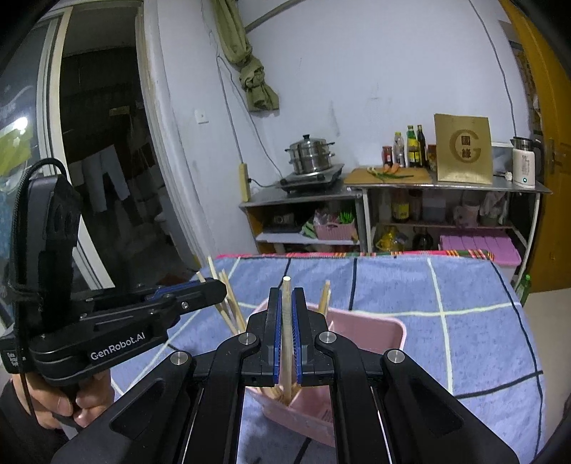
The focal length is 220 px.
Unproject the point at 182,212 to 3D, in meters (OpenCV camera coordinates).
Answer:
(-0.578, -0.152, 1.151)

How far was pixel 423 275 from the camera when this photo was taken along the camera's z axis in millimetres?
371

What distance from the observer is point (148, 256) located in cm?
281.3

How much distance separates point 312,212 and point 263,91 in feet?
3.10

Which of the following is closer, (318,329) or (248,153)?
(318,329)

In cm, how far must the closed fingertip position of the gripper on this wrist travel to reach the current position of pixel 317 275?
34.7

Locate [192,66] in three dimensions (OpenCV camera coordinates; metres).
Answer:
(-0.534, -1.003, 0.894)

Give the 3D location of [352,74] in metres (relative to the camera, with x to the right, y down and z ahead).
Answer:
(0.439, -1.060, 1.060)

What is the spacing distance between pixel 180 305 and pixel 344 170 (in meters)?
1.45

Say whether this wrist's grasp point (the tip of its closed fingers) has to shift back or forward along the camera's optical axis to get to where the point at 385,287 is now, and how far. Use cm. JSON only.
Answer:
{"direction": "forward", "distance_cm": 24.9}

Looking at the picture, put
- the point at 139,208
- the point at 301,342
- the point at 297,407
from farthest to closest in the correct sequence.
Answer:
the point at 139,208 > the point at 297,407 > the point at 301,342

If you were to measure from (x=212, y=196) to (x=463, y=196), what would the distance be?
5.013ft

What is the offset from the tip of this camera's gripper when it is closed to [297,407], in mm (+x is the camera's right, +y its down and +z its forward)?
(11, 120, 31)

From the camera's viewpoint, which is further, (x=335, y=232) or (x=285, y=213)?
(x=285, y=213)

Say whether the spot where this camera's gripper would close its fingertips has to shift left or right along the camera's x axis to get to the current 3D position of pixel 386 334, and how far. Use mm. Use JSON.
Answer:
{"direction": "right", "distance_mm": 91}

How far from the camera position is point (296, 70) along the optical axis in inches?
47.29

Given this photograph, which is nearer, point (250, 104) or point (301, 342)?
point (301, 342)

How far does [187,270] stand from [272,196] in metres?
1.38

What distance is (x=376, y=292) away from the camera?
0.38 metres

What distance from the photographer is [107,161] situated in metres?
1.83

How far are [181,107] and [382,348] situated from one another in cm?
126.8

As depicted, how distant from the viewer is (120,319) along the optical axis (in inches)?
3.05

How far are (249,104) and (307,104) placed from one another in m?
0.41

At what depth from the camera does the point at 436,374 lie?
197 millimetres

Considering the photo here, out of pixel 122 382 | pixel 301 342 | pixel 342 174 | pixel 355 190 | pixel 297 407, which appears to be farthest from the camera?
pixel 342 174

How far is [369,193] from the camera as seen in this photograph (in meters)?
1.06

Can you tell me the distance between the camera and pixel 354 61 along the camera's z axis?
1.00m
